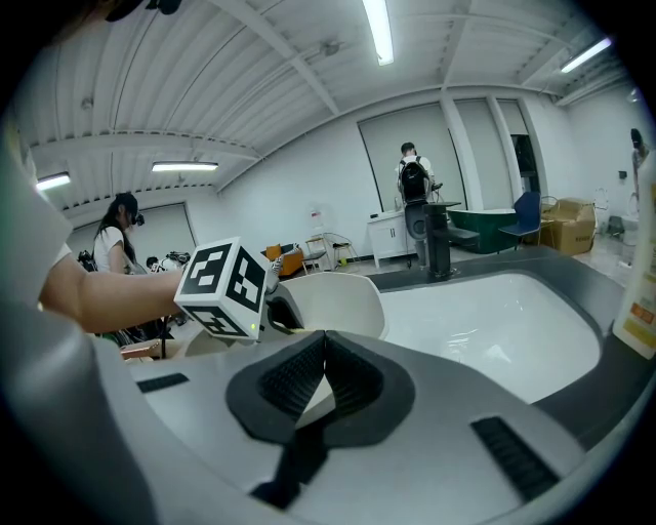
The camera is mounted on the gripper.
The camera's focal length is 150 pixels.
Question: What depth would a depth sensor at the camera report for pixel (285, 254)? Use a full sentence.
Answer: Pixel (285, 254) lies at roughly 3.06m from the camera.

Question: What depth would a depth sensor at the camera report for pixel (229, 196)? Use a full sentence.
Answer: Pixel (229, 196) lies at roughly 3.77m from the camera.

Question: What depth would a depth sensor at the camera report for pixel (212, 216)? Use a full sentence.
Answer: Pixel (212, 216) lies at roughly 3.76m from the camera.

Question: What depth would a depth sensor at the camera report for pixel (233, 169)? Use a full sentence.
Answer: Pixel (233, 169) lies at roughly 3.35m from the camera.

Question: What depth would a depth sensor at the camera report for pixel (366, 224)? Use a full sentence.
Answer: Pixel (366, 224) lies at roughly 2.83m from the camera.

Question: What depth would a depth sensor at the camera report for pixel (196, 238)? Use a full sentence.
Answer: Pixel (196, 238) lies at roughly 3.35m from the camera.

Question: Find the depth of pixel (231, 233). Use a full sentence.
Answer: Pixel (231, 233) is at a depth of 4.10m.

